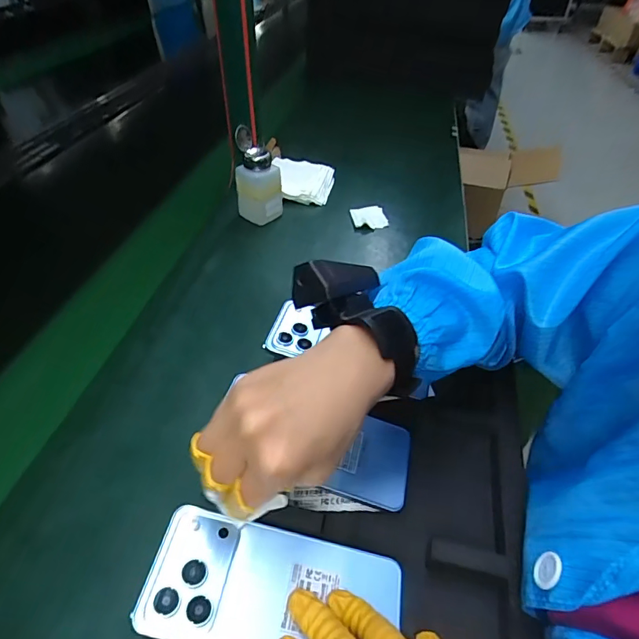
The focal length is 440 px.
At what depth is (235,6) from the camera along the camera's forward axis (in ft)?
1.85

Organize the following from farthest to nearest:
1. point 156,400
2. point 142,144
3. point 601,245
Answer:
point 142,144 > point 156,400 > point 601,245

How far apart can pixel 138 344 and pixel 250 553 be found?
27.0 centimetres

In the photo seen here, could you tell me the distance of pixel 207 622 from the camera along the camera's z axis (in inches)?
10.41

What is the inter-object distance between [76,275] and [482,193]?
4.204 ft

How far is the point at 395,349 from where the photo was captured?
28.3 centimetres

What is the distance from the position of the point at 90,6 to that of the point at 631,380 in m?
1.80

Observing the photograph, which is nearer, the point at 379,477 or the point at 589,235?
the point at 589,235

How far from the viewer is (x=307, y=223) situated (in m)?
0.67

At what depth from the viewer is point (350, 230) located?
65.7 centimetres

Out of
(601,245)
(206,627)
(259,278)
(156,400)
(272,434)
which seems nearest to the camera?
(272,434)

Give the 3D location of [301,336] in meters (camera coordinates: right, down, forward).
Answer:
(-0.018, 0.017, 0.434)

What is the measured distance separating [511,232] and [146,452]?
364mm

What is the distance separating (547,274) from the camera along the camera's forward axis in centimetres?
30.7

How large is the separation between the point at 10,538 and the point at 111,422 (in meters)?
0.11

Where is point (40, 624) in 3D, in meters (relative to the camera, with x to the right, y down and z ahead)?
(-0.188, 0.205, 0.296)

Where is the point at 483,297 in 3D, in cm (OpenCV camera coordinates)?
(11.5, -1.6, 30.8)

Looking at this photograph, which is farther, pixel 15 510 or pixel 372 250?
pixel 372 250

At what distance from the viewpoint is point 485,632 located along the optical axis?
0.28 m

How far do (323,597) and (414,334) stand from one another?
0.18m

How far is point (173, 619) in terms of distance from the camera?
0.26m

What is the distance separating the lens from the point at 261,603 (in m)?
0.28

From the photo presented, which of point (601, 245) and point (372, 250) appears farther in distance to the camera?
point (372, 250)
